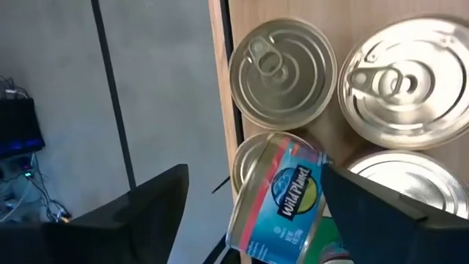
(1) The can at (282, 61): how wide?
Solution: Approximately 3.3in.
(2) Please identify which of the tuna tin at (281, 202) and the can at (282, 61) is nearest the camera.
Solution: Looks like the tuna tin.
